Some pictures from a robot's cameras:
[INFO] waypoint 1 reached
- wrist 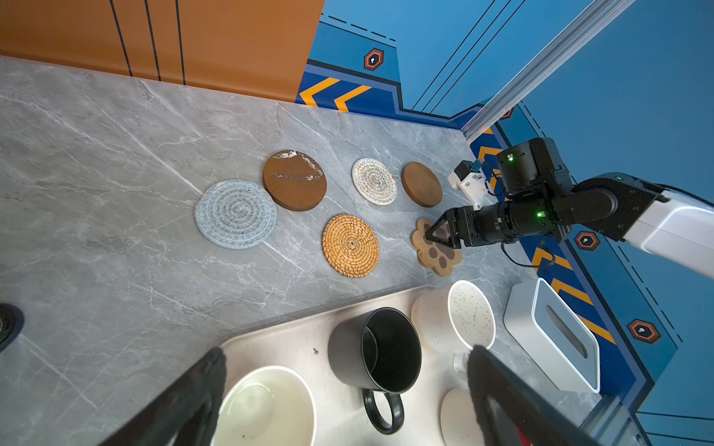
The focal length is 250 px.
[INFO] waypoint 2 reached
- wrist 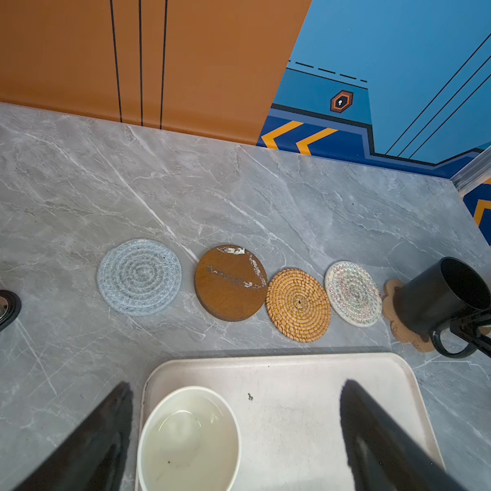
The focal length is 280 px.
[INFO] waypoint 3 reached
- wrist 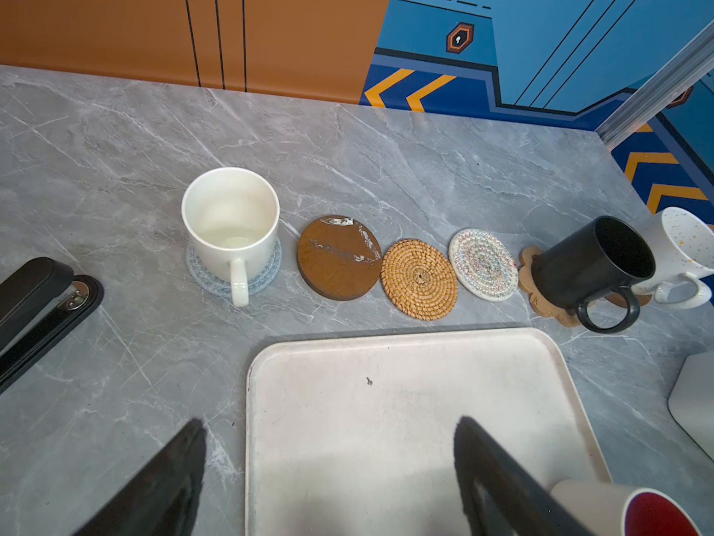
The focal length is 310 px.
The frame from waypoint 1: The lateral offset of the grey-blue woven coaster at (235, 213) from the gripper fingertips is 0.158 meters to the left.
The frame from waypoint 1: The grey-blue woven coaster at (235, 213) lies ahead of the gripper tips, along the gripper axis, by 0.266 meters.
